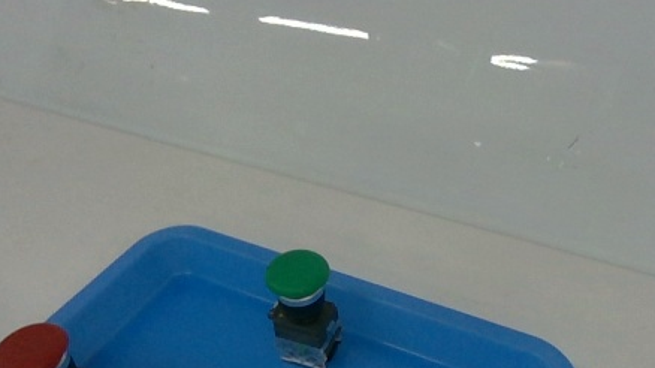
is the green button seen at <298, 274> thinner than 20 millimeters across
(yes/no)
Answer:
No
